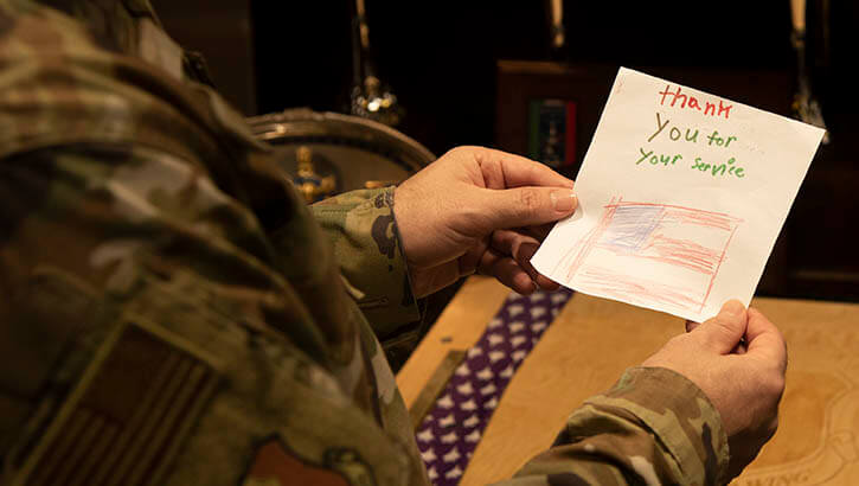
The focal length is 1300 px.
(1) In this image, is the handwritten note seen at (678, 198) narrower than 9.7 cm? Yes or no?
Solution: No
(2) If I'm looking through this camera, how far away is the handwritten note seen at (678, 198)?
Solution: 0.851 m
